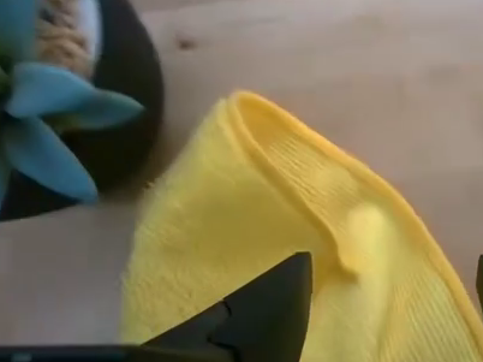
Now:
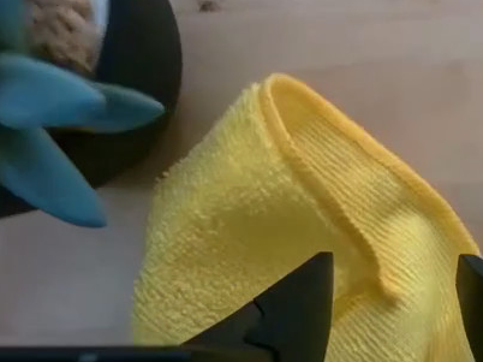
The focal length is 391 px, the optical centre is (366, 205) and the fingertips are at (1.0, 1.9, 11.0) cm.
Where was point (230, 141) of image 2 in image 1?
[203, 145]
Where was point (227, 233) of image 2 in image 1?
[205, 226]
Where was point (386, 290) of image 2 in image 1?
[345, 267]
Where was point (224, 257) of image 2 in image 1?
[203, 249]
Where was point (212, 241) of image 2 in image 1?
[192, 234]
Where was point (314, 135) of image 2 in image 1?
[277, 142]
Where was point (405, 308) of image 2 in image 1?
[364, 283]
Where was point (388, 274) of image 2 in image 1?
[348, 254]
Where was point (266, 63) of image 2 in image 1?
[236, 85]
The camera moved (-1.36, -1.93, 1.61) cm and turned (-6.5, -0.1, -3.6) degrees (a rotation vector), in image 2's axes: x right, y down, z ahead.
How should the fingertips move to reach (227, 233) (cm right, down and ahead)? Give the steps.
In image 1: (205, 226)
Lens distortion: small
With the camera's turn undone = (205, 226) rotated by (6.5, 0.1, 3.6) degrees = (206, 171)
Parallax in y = 171 - 233 = -62 px
Pixels from centre = 171 - 205 = -34 px
Depth = (focal length * move down - pixels from centre * move ahead) / parallax = (391 * (-1.93) - (-34) * 1.61) / (-62) = (-754.63 - (-54.74)) / (-62) = -699.89 / (-62) = 11.3 cm
Right of the camera = (x - centre x) * depth / focal length = (227 - 366) * 11.3 / 391 = -4.0 cm
Down from the camera = (y - centre y) * depth / focal length = (233 - 205) * 11.3 / 391 = 0.8 cm
Offset = (right, down, depth) - fingertips = (-4.0, 0.8, 11.3) - (1.0, 1.9, 11.0) = (-5.0, -1.1, 0.3) cm
Between the fingers? no
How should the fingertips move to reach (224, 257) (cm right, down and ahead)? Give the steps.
In image 1: (203, 249)
Lens distortion: small
With the camera's turn undone = (203, 249) rotated by (6.5, 0.1, 3.6) degrees = (204, 194)
Parallax in y = 194 - 257 = -63 px
Pixels from centre = 194 - 205 = -11 px
Depth = (focal length * move down - pixels from centre * move ahead) / parallax = (391 * (-1.93) - (-11) * 1.61) / (-63) = (-754.63 - (-17.71)) / (-63) = -736.92 / (-63) = 11.7 cm
Right of the camera = (x - centre x) * depth / focal length = (224 - 366) * 11.7 / 391 = -4.2 cm
Down from the camera = (y - centre y) * depth / focal length = (257 - 205) * 11.7 / 391 = 1.6 cm
Offset = (right, down, depth) - fingertips = (-4.2, 1.6, 11.7) - (1.0, 1.9, 11.0) = (-5.2, -0.3, 0.7) cm
Between the fingers? no
